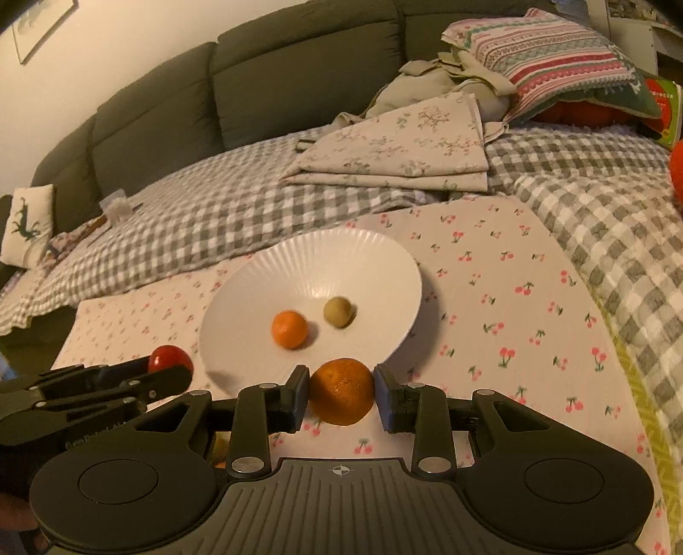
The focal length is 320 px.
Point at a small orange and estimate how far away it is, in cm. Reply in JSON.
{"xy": [288, 328], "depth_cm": 28.0}
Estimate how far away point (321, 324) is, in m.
0.305
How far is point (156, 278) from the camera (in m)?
0.467
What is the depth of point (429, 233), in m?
0.348
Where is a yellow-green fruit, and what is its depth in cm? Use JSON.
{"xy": [337, 311], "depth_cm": 28.6}
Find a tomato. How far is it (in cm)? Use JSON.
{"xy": [179, 357], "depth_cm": 18.9}
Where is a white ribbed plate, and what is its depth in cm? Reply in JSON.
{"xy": [363, 267], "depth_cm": 31.8}
